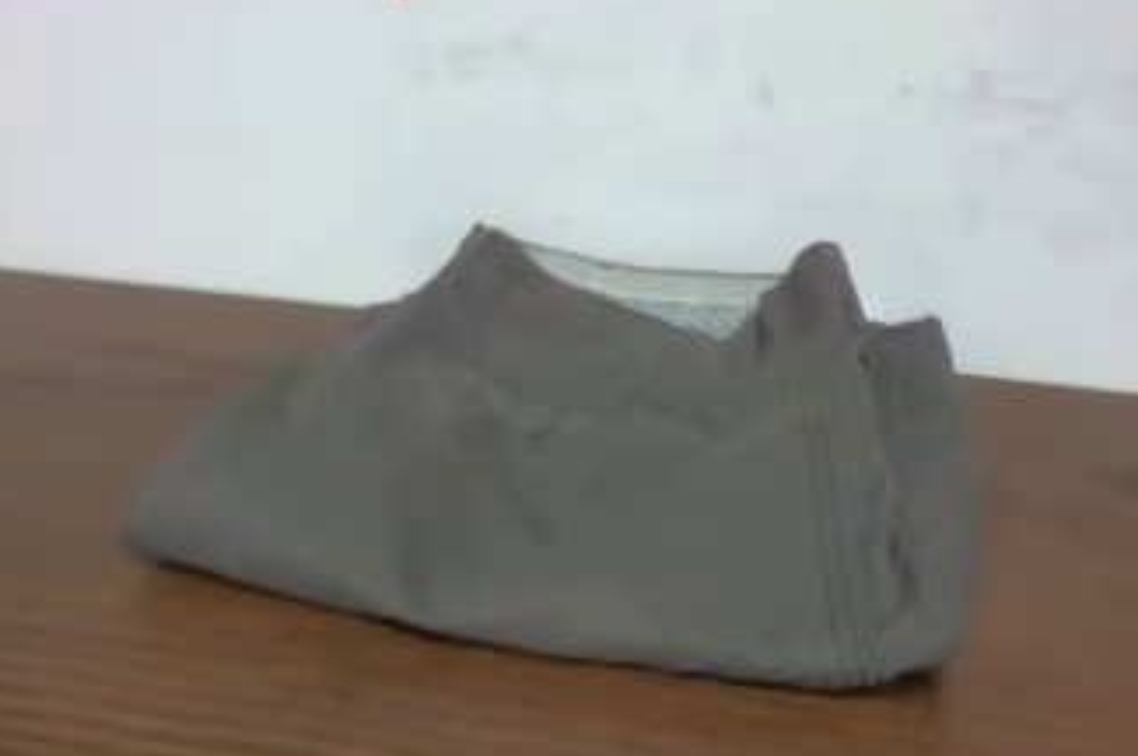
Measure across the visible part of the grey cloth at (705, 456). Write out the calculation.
True span ≈ 30.4 cm
Edge pixels: (207, 415), (981, 479)
Apparent span = √((981 − 207)² + (479 − 415)²) = 777 px
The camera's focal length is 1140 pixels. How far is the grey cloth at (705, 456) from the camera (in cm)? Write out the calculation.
Distance = focal length × true span ÷ apparent span = 1140 × 30.4 ÷ 777 = 44.6 cm
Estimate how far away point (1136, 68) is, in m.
0.516
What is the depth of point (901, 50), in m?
0.517
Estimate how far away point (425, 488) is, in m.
0.416
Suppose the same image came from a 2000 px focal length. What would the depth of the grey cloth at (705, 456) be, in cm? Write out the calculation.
Distance = focal length × true span ÷ apparent span = 2000 × 30.4 ÷ 777 = 78.2 cm
